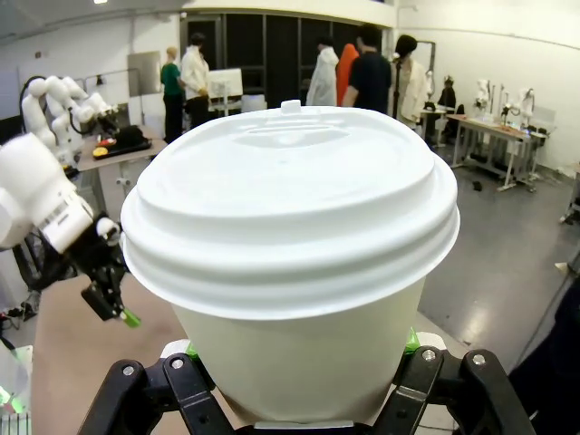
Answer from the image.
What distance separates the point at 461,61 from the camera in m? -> 5.12 m.
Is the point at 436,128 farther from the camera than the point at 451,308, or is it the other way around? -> The point at 436,128.
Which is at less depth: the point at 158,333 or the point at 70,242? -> The point at 70,242.
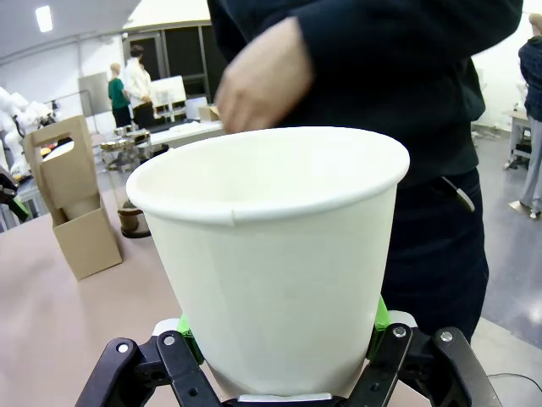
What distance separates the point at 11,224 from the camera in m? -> 1.54 m.
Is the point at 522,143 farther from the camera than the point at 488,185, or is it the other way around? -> The point at 522,143.
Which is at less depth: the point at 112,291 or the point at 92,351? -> The point at 92,351.
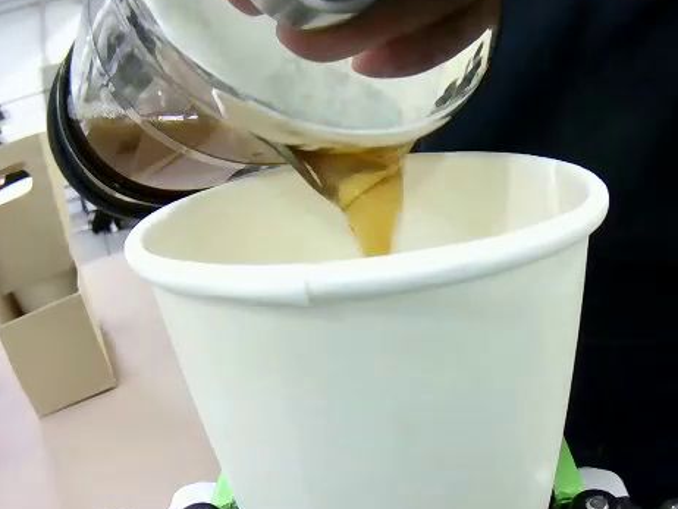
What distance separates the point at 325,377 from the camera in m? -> 0.06 m.
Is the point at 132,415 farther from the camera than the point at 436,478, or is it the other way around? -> The point at 132,415.
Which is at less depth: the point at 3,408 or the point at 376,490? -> The point at 376,490.
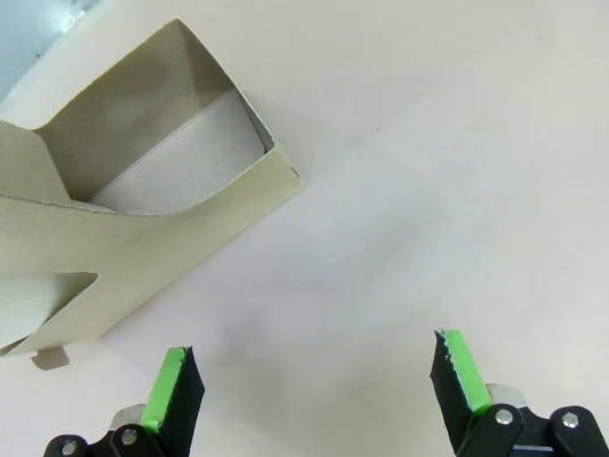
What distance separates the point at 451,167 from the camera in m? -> 0.24 m.
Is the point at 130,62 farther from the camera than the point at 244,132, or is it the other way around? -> The point at 244,132.
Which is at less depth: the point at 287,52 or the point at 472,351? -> The point at 472,351.
